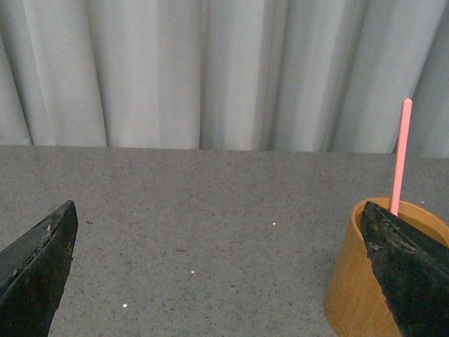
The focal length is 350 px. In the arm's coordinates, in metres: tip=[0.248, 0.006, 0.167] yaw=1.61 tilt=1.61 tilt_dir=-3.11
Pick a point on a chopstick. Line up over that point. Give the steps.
Chopstick: at (400, 157)
Going straight down, the gripper lands: below the image
Offset right in the image ≈ 0.187 m
Offset up in the image ≈ 0.188 m
Image right, in the arm's axes = (cos(yaw), sin(yaw)) = (cos(1.61), sin(1.61)) = (-0.039, 0.999)
Image up, in the arm's axes = (-sin(yaw), cos(yaw)) = (-0.999, -0.039)
Move = offset right * image right + offset up * image up = 0.187 * (-0.039, 0.999) + 0.188 * (-0.999, -0.039) = (-0.195, 0.179) m
Target = tip + move = (0.248, 0.006) + (-0.195, 0.179) = (0.053, 0.185) m
Length of the move = sqrt((-0.195)^2 + 0.179^2) = 0.265 m
Already lined up (within 0.02 m)? 0.265 >= 0.02, so no
